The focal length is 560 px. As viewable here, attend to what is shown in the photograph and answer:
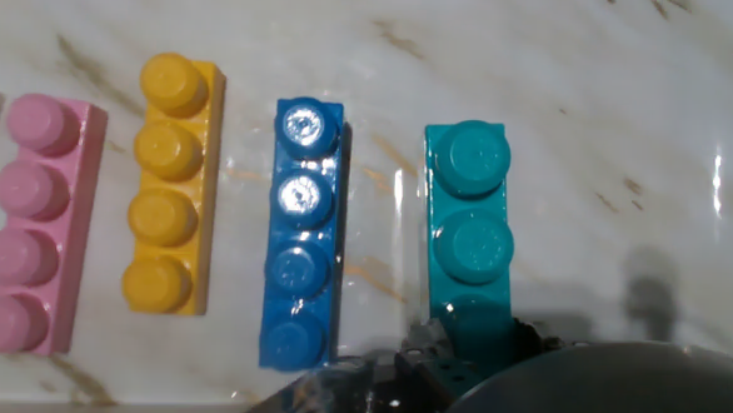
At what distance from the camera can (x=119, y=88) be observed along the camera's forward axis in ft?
0.83

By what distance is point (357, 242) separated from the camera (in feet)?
0.79

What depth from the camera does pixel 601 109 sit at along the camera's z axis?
254 mm

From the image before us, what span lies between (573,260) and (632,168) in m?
0.05

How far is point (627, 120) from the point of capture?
0.25 metres

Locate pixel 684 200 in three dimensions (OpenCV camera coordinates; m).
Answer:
(0.141, -0.002, 0.250)

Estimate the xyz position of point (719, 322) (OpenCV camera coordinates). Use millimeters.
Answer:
(154, 50, 244)

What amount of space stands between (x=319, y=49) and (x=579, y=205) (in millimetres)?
136

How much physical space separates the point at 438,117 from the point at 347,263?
3.04 inches

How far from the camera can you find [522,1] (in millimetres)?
259

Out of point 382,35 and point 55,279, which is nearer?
point 55,279

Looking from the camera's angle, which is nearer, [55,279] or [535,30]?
[55,279]

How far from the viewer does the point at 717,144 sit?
252 mm

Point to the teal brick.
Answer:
[468,230]

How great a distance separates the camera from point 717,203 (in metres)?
0.25

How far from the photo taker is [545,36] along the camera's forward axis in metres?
0.26

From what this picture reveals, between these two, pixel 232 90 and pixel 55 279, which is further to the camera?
pixel 232 90

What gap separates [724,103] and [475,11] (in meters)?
0.12
